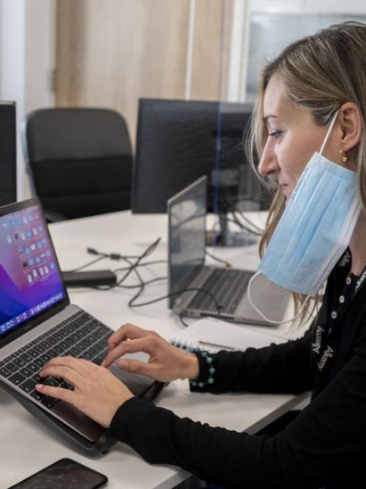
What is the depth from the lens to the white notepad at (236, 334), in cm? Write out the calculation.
Edges: (170, 337), (286, 340)
Physical size across the line of sight ≈ 23.0 cm
Size in pixels = √((286 − 170)² + (340 − 337)²) = 116 px
Focal length ≈ 730 px
Distance = focal length × physical size ÷ size in pixels = 730 × 23.0 ÷ 116 = 144.7 cm
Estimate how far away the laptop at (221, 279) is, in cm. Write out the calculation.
Edges: (180, 191), (277, 326)
Physical size across the line of sight ≈ 38.7 cm
Size in pixels = √((277 − 180)² + (326 − 191)²) = 166 px
Distance = focal length × physical size ÷ size in pixels = 730 × 38.7 ÷ 166 = 170.2 cm
